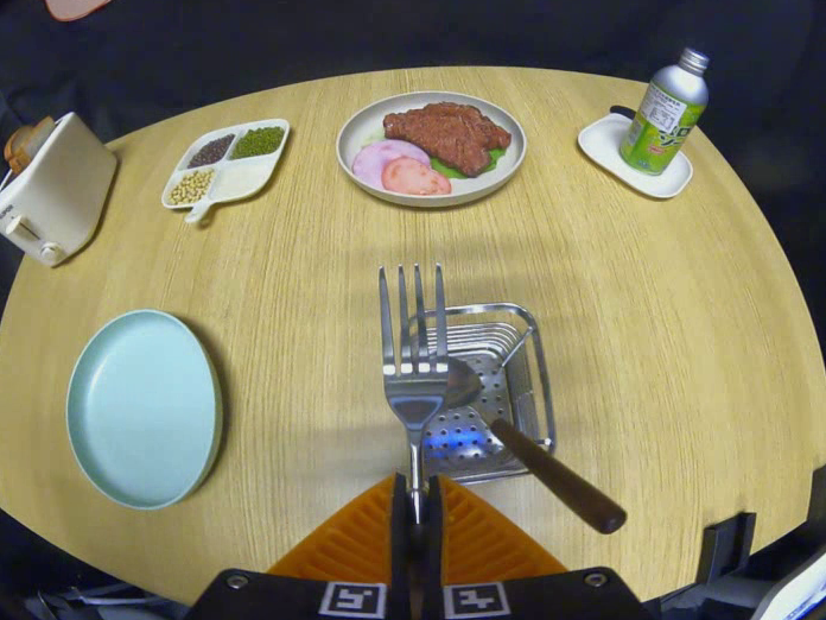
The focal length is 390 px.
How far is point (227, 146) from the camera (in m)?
0.424
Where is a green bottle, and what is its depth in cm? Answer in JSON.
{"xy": [677, 95], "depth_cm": 24.7}
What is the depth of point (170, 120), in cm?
52.6
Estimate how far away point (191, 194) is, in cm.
39.3
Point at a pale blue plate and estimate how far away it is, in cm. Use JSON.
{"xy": [144, 392], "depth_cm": 30.2}
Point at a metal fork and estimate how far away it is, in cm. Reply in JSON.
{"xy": [413, 410], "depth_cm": 14.3}
